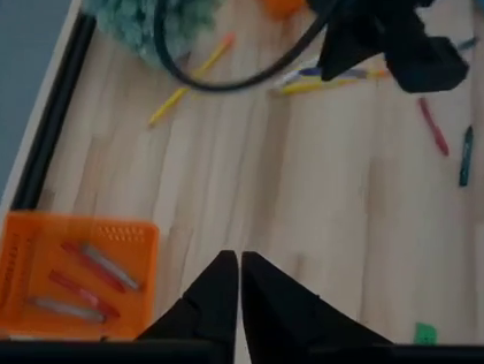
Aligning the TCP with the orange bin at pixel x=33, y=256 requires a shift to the left.
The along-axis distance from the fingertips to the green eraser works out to 25 centimeters.
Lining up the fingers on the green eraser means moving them 23 centimeters to the right and 22 centimeters down.
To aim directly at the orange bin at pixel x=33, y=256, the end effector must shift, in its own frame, down.
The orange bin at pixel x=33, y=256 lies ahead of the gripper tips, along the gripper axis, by 27 centimeters.
